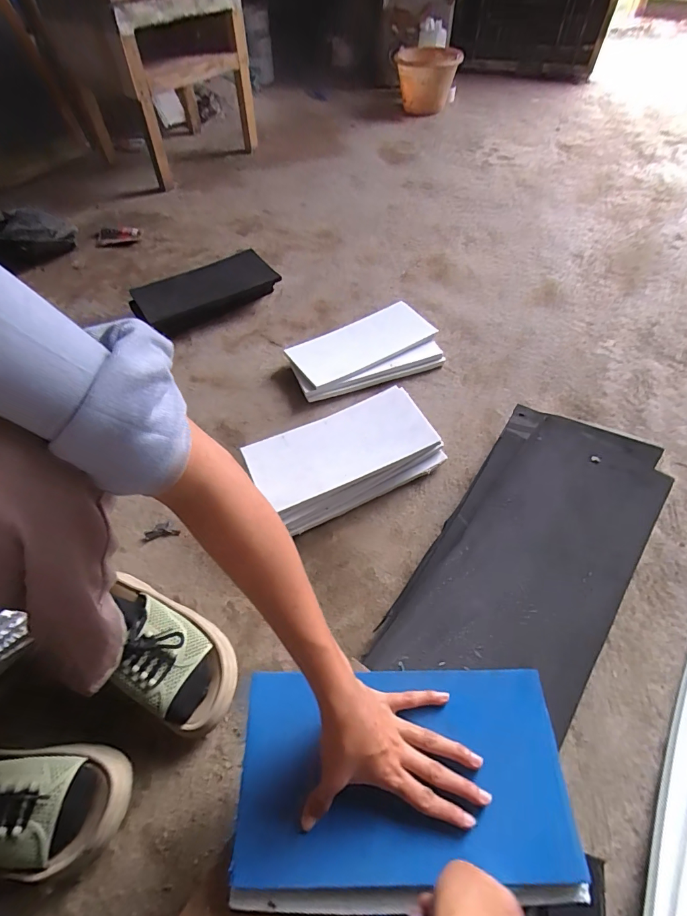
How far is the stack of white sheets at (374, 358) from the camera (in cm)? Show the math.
Edge pixels: (295, 375), (437, 329)
Physical size ≈ 29.3 cm
Size in the image = √((437 - 295)² + (375 - 329)²) = 149 px
Focal length ≈ 400 px
Distance from the camera = focal length × physical size / size in the image = 400 × 29.3 / 149 = 78.7 cm
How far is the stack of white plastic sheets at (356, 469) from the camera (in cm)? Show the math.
Edge pixels: (262, 494), (429, 421)
Physical size ≈ 28.4 cm
Size in the image = √((429 - 262)² + (494 - 421)²) = 182 px
Distance from the camera = focal length × physical size / size in the image = 400 × 28.4 / 182 = 62.4 cm
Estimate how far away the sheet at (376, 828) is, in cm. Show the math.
Edge pixels: (228, 869), (590, 871)
Physical size ≈ 32.3 cm
Size in the image = √((590 - 228)² + (871 - 869)²) = 362 px
Distance from the camera = focal length × physical size / size in the image = 400 × 32.3 / 362 = 35.7 cm
